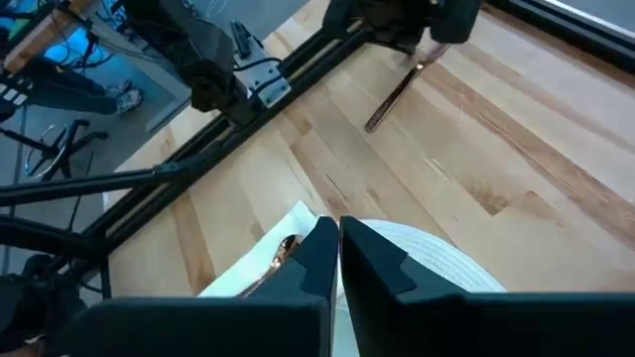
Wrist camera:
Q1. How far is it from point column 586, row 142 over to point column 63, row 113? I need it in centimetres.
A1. About 356.6 centimetres

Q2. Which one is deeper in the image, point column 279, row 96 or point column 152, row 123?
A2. Point column 152, row 123

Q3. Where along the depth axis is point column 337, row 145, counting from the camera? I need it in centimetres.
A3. About 44.9 centimetres

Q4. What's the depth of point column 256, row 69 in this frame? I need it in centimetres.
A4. About 56.0 centimetres

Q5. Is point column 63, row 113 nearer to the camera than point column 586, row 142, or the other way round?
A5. Point column 586, row 142

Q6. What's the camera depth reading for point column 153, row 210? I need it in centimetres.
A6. About 55.4 centimetres

